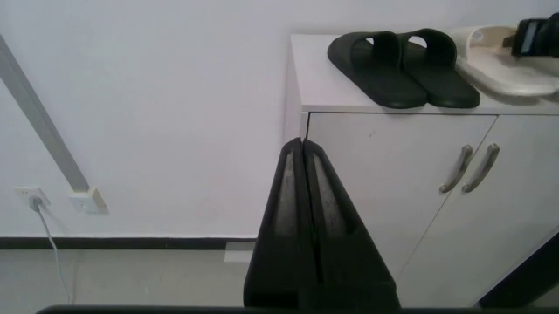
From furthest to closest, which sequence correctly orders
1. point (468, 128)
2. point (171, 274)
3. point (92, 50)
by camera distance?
point (171, 274), point (92, 50), point (468, 128)

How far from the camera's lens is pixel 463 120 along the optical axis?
0.318m

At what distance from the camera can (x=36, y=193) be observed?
0.714 m

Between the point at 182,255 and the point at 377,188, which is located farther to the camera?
the point at 182,255

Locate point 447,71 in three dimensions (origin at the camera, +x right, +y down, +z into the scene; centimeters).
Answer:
(21.0, -10.9, 34.5)

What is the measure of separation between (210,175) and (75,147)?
0.995ft

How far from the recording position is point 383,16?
48.5 centimetres

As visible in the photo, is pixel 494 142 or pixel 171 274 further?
pixel 171 274

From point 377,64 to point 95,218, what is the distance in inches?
32.47

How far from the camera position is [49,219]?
30.95 inches

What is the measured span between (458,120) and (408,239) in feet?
0.789

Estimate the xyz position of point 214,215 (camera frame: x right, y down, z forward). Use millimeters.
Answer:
(-179, 158, 799)

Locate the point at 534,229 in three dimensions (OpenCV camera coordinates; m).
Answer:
(0.439, 0.119, 0.472)

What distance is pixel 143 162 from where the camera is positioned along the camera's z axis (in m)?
0.661

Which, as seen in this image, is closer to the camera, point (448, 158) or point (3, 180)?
point (448, 158)

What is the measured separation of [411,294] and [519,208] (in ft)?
1.020

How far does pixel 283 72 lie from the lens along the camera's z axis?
0.532 meters

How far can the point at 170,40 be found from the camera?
0.489 metres

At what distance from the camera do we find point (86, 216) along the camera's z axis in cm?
78.3

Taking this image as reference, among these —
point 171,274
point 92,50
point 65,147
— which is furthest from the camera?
point 171,274

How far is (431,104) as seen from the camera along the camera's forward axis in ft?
1.004

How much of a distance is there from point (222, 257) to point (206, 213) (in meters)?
0.180

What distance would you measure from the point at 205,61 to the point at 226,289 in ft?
2.071
